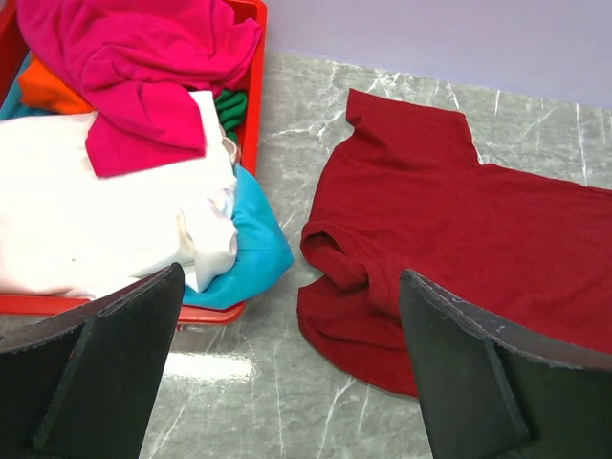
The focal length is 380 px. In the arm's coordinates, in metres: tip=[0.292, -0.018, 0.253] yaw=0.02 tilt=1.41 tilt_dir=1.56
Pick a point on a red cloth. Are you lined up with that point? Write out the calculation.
Red cloth: at (514, 241)
Going straight down, the gripper lands at: (253, 376)
Gap right in the picture ≈ 0.318 m
Gap up in the picture ≈ 0.174 m
Picture right, in the arm's axes = (cos(yaw), sin(yaw)) = (cos(0.02), sin(0.02)) = (1.000, 0.020)
Picture up, in the arm's axes = (-sin(yaw), cos(yaw)) = (-0.020, 1.000)
Move = gap right · picture right + gap up · picture up = 0.318 · (1.000, 0.020) + 0.174 · (-0.020, 1.000) = (0.315, 0.180) m
Goal = tip + move = (0.292, -0.018) + (0.315, 0.180) = (0.607, 0.162) m
Distance to move = √(0.315² + 0.180²) = 0.363 m
Lined up (within 0.02 m)? 0.363 ≥ 0.02, so no
